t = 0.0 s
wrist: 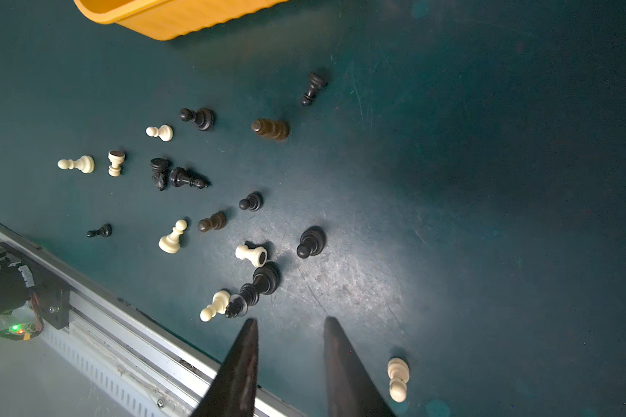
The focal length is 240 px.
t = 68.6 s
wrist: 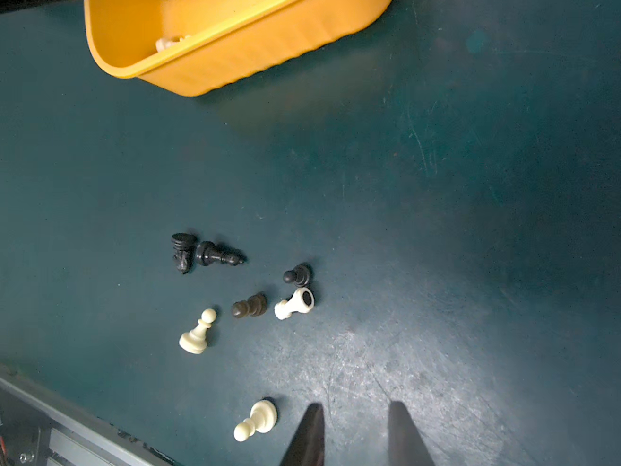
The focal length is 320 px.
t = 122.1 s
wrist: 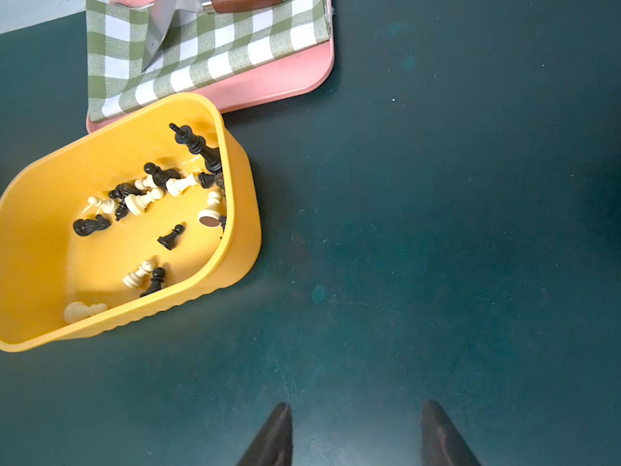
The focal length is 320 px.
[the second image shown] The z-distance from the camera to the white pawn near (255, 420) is 23.9 cm.
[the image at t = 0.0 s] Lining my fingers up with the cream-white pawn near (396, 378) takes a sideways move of 8.5 cm to the right.
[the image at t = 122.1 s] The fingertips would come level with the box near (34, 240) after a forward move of 21.9 cm.
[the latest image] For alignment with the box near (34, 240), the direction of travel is left.
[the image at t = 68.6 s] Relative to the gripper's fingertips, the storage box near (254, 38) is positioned 6.3 cm to the left, 10.7 cm up and 18.1 cm forward.
